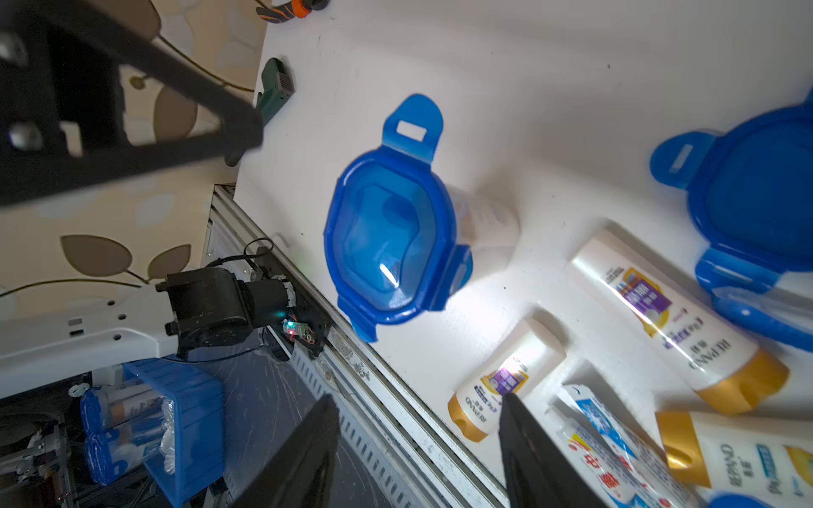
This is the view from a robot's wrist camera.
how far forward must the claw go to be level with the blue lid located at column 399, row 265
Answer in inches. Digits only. 2.3
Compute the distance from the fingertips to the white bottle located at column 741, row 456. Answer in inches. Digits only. 8.0
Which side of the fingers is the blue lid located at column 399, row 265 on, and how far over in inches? 0.3 to the left
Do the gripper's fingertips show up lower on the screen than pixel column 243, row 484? no
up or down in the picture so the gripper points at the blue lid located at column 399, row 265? up
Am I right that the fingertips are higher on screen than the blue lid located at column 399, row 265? no
